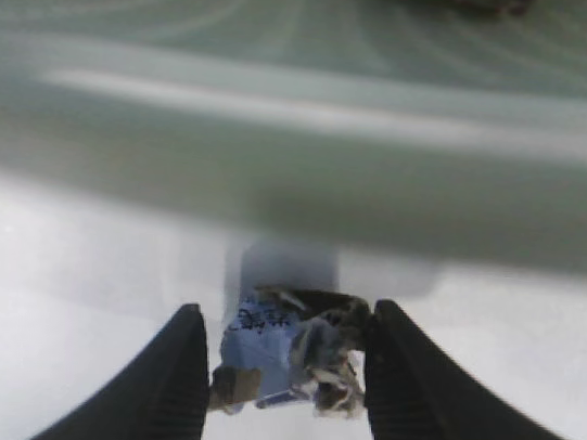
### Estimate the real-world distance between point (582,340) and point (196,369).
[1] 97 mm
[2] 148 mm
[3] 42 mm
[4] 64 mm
1

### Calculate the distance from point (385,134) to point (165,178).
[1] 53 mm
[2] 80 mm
1

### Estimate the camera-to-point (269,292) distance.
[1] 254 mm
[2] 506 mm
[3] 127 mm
3

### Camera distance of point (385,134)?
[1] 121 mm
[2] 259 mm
1

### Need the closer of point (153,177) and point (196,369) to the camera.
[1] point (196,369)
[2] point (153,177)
1

